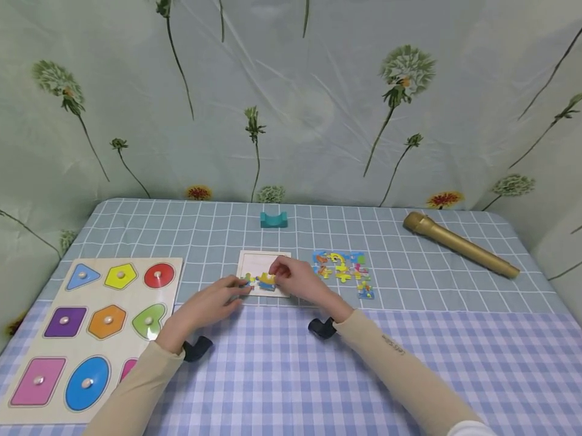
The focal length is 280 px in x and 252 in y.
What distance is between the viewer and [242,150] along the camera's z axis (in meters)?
0.60

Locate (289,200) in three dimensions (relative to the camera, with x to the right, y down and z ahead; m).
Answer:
(-0.005, -0.050, 0.734)

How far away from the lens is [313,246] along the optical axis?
633 millimetres

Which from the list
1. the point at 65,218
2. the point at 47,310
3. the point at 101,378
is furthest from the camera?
the point at 65,218

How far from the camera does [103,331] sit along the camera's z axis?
0.47 m

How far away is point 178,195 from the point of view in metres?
0.74

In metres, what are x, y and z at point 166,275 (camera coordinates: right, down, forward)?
(-0.250, 0.127, 0.551)

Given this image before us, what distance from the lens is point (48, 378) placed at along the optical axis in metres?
0.42

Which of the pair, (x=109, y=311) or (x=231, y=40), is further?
(x=109, y=311)

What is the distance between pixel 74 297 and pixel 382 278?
1.963 ft

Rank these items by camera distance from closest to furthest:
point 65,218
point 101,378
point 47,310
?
point 101,378 → point 47,310 → point 65,218

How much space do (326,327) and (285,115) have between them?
431 millimetres

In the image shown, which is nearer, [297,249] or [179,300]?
[179,300]

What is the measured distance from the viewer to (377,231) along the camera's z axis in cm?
67.7

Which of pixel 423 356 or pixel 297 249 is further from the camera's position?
pixel 297 249

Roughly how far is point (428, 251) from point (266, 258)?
13.91 inches

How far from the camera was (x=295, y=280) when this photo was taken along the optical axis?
0.48 meters

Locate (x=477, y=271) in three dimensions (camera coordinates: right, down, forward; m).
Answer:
(0.383, 0.123, 0.615)

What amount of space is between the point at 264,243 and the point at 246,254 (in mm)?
50

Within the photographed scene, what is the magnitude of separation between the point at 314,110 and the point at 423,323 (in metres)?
0.48

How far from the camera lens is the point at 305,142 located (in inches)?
24.12

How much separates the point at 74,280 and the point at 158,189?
30.3 cm

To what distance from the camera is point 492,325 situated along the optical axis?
54.4cm
